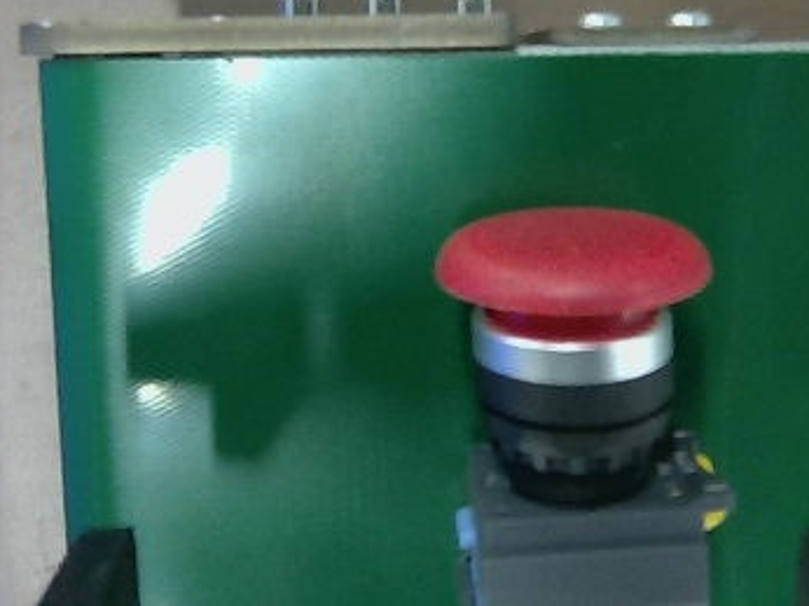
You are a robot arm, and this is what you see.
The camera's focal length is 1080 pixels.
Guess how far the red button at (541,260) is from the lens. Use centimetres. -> 16.8
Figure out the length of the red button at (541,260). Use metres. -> 0.044
